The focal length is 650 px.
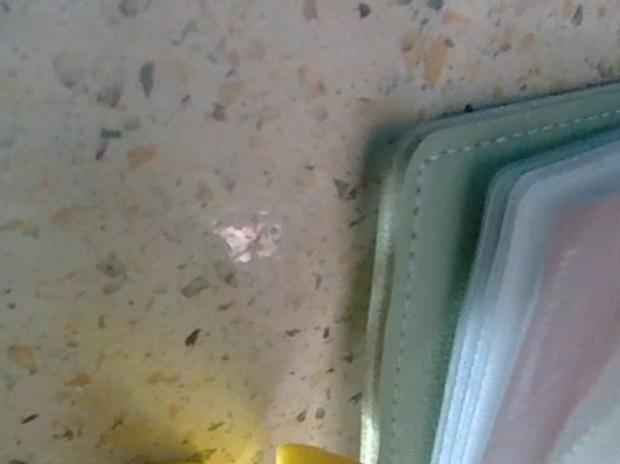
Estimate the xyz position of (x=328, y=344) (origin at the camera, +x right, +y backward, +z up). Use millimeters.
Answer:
(2, -91, -16)

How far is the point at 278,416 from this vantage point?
9.1 cm

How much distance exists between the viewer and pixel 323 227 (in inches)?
3.20

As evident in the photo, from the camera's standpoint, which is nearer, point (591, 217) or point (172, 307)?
point (172, 307)

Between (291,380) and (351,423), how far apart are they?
0.057 feet

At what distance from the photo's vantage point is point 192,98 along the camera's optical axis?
0.211ft

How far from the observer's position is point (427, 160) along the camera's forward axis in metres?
0.082

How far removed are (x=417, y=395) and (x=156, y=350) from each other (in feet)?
0.145

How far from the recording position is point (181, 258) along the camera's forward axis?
7.1 cm

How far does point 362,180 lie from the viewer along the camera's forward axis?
8.2cm

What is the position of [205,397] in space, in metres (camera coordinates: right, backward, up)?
(-0.013, -0.082, -0.021)

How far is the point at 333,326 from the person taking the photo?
0.090 m

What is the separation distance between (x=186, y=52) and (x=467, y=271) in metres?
0.052

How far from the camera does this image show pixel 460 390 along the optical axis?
0.327ft

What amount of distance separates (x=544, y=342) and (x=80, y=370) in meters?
0.069

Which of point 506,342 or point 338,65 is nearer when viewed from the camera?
point 338,65

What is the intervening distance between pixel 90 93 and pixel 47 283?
0.020m

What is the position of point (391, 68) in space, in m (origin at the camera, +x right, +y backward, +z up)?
(0.009, -0.077, 0.019)

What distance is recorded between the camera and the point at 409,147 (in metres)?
0.081

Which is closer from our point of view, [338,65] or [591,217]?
[338,65]
